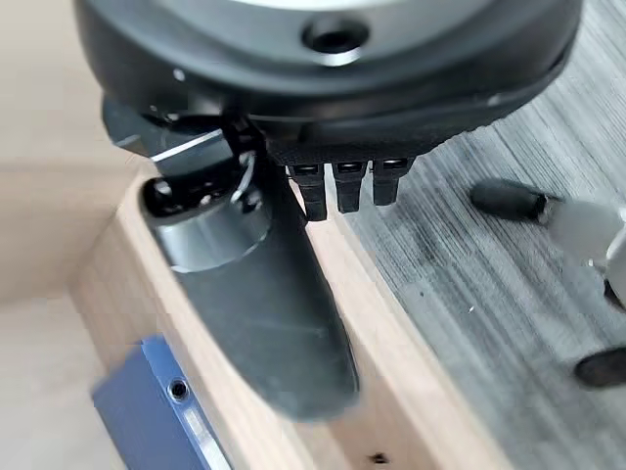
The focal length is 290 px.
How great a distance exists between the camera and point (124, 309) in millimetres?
410

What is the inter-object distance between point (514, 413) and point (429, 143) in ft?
2.64

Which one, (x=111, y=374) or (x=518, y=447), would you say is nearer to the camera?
(x=111, y=374)

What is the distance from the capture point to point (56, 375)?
1.440 feet

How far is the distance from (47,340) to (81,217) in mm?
237

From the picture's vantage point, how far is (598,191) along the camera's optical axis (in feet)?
1.79

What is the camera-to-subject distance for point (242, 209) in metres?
0.06

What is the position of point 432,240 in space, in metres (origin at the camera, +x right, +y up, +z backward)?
(0.269, 0.008, -0.663)

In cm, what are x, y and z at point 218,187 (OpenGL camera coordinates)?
(-1.9, 1.2, -6.1)

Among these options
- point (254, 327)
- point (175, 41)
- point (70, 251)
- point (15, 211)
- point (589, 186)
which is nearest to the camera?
point (175, 41)

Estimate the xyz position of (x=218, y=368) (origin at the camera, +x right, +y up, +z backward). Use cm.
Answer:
(-10.2, -13.6, -32.4)

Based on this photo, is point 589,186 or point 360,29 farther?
point 589,186

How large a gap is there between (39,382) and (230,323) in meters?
0.54

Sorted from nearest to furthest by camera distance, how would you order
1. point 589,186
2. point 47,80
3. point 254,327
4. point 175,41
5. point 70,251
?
point 175,41 < point 254,327 < point 47,80 < point 70,251 < point 589,186

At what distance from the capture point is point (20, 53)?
0.19 metres

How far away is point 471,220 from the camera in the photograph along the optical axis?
2.071ft

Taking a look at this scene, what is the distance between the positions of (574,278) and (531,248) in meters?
0.09

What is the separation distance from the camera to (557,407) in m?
0.61

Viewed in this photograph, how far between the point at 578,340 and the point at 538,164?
0.35 meters

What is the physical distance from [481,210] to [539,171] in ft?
0.40

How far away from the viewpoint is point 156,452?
39.4 cm

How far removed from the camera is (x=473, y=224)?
63.0 cm

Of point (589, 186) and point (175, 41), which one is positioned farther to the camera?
point (589, 186)
